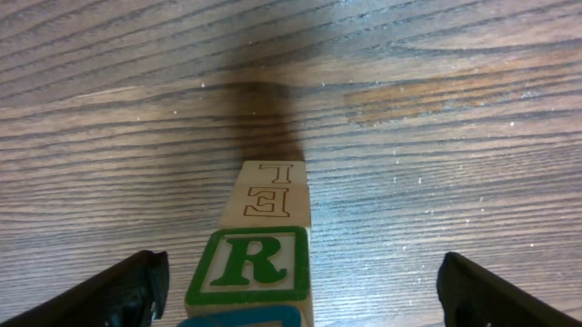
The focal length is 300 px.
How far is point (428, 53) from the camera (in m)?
0.128
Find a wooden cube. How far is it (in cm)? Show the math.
Pixel: (251, 275)
Edges: (194, 276), (308, 276)
Size in pixels = 308 - 194 = 114 px
Real size ≈ 2.9 cm
Depth = focal length × real size / size in pixels = 300 × 2.9 / 114 = 7.6 cm
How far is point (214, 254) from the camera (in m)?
0.083
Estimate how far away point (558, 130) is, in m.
0.139
